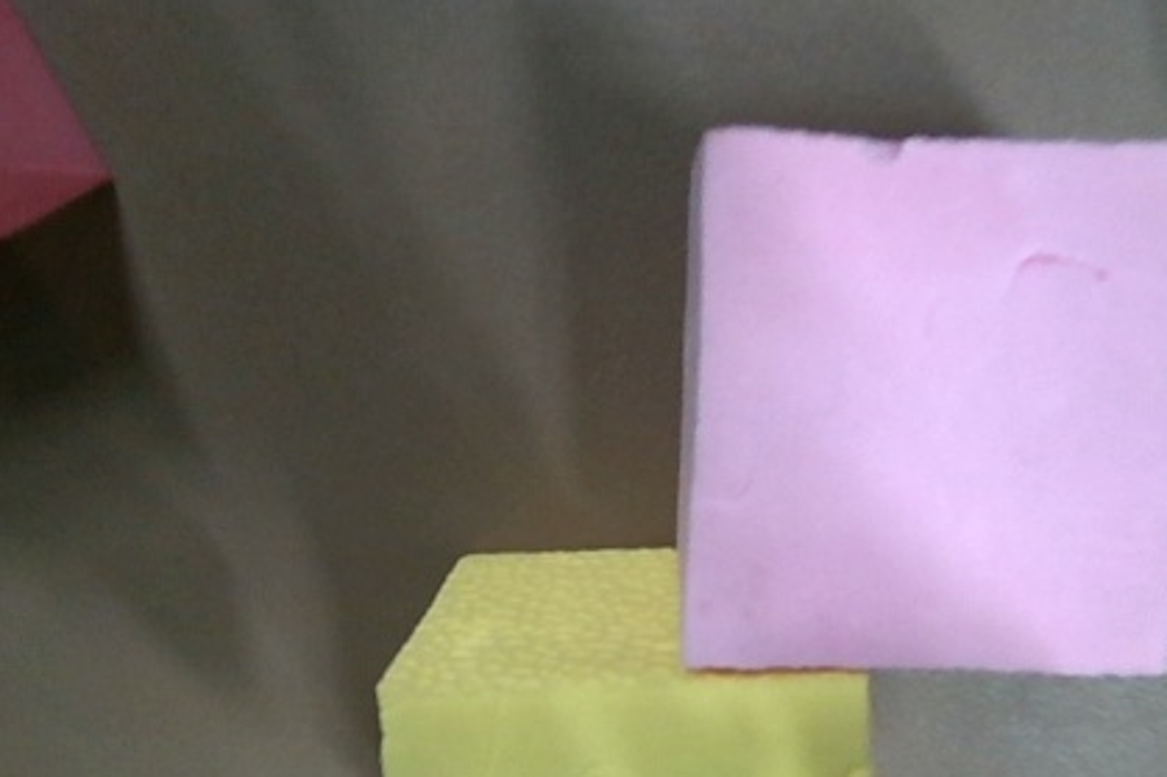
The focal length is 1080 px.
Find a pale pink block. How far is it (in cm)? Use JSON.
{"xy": [951, 338], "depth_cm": 12.2}
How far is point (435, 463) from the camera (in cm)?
18.2
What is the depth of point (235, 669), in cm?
18.8
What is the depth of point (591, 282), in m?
0.177
